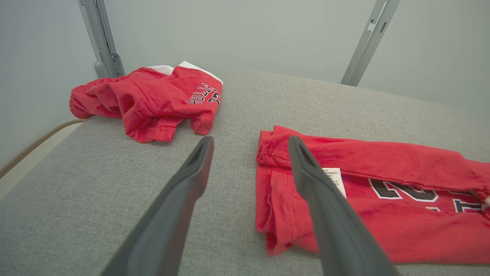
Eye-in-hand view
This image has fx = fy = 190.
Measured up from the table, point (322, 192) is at 0.127 m.
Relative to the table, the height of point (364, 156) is 0.034 m.
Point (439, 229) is 0.017 m above the table.
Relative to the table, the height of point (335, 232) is 0.129 m.
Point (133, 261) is 0.128 m above the table.
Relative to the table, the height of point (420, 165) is 0.031 m.
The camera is 0.193 m above the table.
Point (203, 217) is 0.000 m above the table.
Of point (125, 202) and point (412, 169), point (412, 169) is higher.
